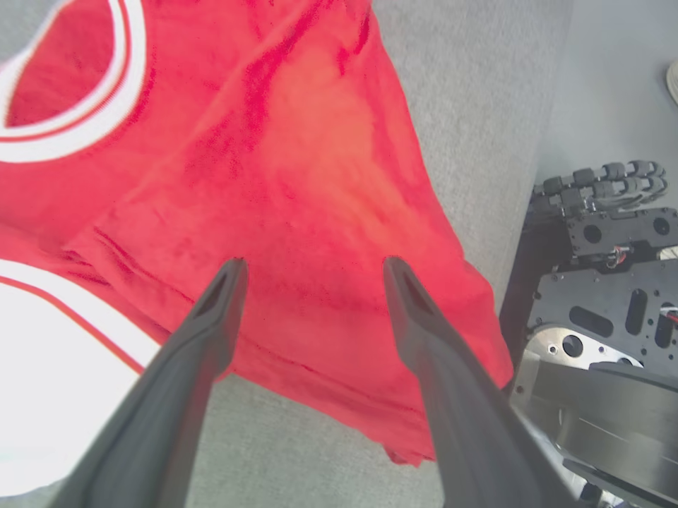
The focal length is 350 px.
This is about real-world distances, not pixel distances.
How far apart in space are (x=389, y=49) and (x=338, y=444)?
0.24 meters

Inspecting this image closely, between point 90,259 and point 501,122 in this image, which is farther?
point 501,122

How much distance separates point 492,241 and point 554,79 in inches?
5.52

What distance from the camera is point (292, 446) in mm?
181

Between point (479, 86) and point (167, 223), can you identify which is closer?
point (167, 223)

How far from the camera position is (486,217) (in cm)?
22.1

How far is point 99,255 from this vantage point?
0.503 feet

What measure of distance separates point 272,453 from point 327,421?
0.03 m

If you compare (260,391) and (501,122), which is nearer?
(260,391)

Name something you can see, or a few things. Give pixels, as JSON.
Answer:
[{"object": "garment", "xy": [274, 142]}]

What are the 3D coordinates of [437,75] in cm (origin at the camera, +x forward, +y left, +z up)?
(22.9, -6.6, 12.0)

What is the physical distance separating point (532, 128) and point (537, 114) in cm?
1.3

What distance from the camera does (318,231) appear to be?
177mm

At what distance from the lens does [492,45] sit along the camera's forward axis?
0.796ft

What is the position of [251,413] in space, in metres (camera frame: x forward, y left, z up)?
(0.179, 0.045, -0.083)

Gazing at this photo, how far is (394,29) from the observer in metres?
0.23

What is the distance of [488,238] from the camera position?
219 mm

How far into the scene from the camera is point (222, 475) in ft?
0.56
